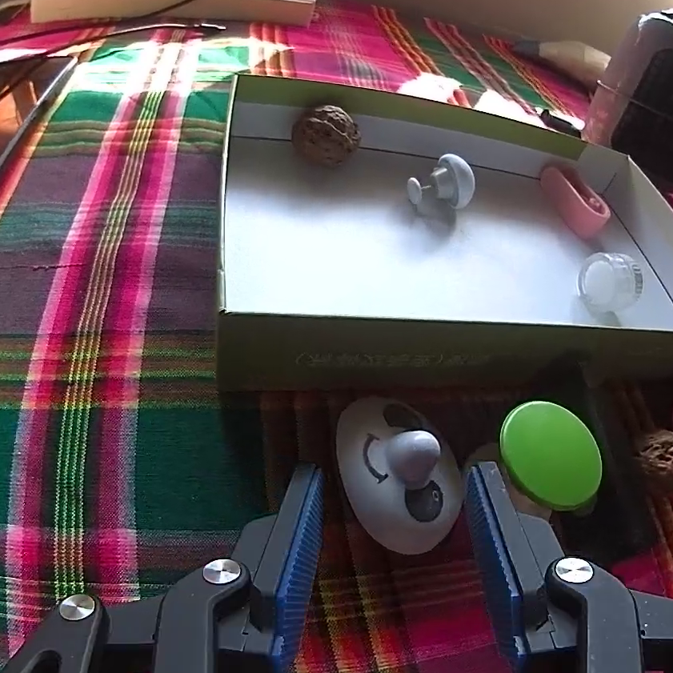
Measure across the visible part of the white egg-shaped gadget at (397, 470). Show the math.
Real span ≈ 4.4 cm
Edge pixels: (370, 398), (428, 551)
Span in the image = √((428 − 370)² + (551 − 398)²) = 164 px
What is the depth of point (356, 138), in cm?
20.7
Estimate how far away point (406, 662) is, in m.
0.11
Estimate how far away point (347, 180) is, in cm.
21.7
